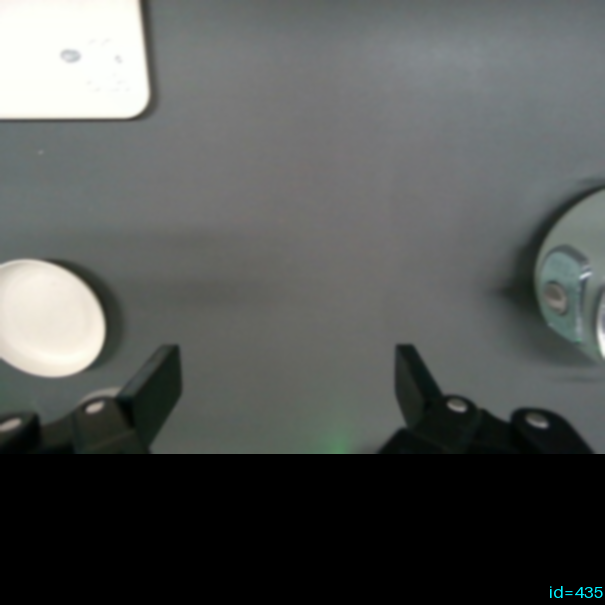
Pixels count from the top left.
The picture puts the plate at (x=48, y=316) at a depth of 58 cm.
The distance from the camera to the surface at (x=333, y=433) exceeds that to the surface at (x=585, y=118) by 15 cm.
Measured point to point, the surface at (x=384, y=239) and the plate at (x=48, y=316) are 54 cm apart.
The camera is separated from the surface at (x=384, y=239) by 53 cm.
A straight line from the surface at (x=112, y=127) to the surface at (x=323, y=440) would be 60 cm long.
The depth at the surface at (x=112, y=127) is 50 cm.
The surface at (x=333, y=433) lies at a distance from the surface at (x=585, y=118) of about 61 cm.
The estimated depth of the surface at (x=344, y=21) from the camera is 46 cm.
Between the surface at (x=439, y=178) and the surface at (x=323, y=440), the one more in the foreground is the surface at (x=439, y=178).
